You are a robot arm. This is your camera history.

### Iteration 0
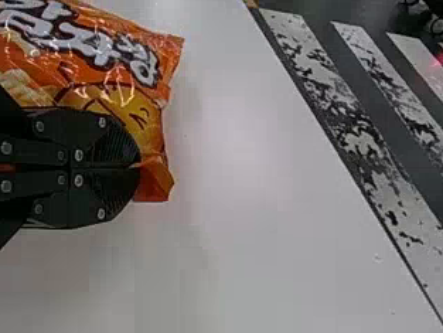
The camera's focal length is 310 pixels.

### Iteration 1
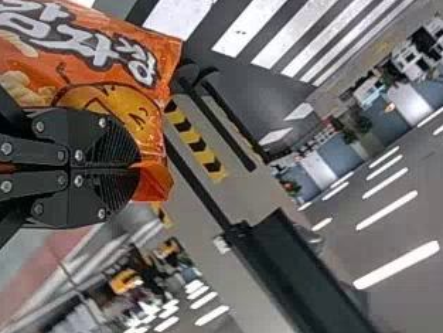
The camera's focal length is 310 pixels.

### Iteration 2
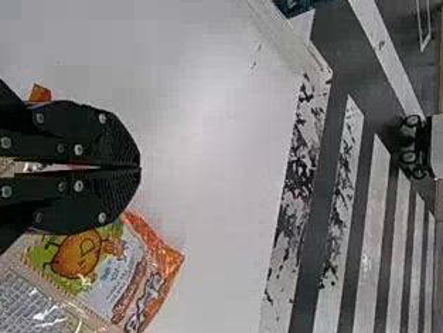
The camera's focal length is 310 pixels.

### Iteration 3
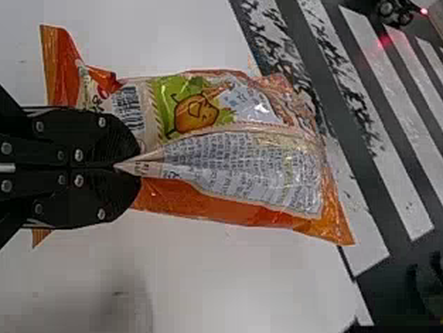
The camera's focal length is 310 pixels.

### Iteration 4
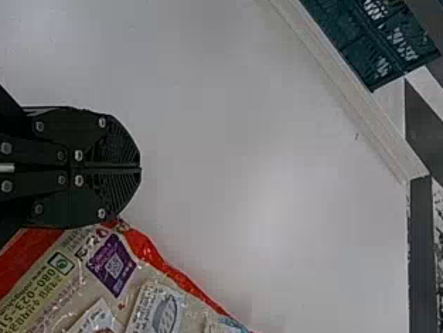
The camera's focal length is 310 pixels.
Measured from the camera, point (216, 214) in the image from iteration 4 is 28.3 cm away.
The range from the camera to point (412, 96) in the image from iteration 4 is 262.9 cm.
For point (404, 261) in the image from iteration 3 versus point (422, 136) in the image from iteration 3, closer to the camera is point (404, 261) in the image from iteration 3.
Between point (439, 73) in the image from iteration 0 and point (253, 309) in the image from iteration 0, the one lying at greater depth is point (439, 73) in the image from iteration 0.
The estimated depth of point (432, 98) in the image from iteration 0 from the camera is 240.5 cm.
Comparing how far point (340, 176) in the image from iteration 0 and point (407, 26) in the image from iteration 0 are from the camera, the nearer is point (340, 176) in the image from iteration 0.
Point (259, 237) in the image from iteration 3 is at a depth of 39.3 cm.
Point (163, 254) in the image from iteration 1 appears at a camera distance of 1013.8 cm.
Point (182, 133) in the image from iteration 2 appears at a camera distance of 38.7 cm.
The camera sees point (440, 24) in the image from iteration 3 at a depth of 504.2 cm.
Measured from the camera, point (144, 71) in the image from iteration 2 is 35.4 cm away.
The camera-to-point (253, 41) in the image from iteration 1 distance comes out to 256.9 cm.
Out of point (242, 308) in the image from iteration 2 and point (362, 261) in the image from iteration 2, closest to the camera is point (242, 308) in the image from iteration 2.
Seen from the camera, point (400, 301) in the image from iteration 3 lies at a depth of 167.7 cm.
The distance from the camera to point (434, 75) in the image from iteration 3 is 389.0 cm.
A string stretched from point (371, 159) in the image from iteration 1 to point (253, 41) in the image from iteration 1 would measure 1094.7 cm.
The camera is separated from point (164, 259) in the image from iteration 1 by 1008.9 cm.
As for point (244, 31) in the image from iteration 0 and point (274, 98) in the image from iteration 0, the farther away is point (244, 31) in the image from iteration 0.
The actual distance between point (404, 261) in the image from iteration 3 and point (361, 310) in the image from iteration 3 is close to 57.9 cm.
